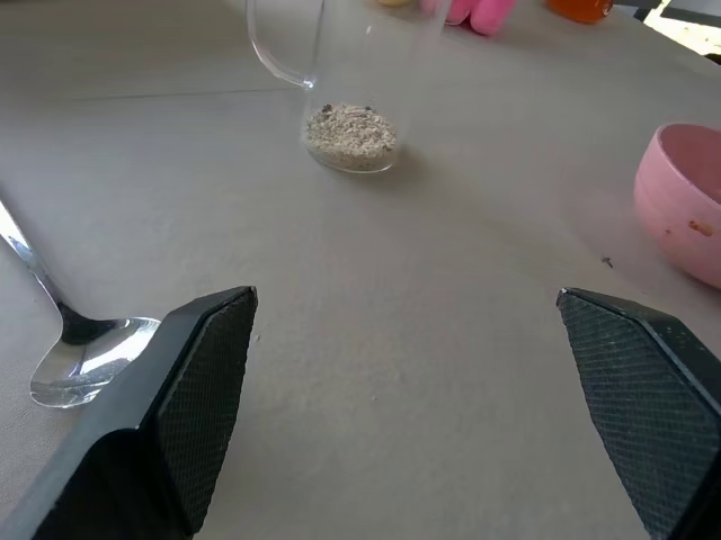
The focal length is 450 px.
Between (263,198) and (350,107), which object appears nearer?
(263,198)

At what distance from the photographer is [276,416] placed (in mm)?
154

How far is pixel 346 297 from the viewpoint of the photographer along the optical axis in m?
0.197

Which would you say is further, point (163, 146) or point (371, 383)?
point (163, 146)

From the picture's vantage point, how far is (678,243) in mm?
247

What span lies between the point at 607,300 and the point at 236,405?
75 mm

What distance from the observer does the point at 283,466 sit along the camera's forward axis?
143mm

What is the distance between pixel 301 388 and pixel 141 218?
106 mm

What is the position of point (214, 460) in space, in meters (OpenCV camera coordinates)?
(-0.025, 0.032, 0.075)

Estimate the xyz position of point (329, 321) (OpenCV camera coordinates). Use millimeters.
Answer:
(-13, 20, 186)

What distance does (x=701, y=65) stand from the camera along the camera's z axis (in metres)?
0.593

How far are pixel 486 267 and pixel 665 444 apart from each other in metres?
0.170

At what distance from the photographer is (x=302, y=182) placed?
9.49 inches

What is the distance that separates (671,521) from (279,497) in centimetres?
10.4

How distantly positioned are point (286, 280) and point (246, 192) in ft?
0.194

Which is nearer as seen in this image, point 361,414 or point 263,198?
point 361,414

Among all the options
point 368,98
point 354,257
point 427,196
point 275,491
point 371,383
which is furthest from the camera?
point 368,98

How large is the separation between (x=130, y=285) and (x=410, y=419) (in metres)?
0.120

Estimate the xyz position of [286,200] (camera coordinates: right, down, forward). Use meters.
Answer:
(-0.038, -0.037, 0.228)

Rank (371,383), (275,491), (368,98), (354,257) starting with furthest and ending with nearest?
(368,98), (354,257), (371,383), (275,491)

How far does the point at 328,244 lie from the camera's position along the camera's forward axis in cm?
21.6

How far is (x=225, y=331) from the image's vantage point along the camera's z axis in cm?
8.3

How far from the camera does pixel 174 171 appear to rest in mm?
221
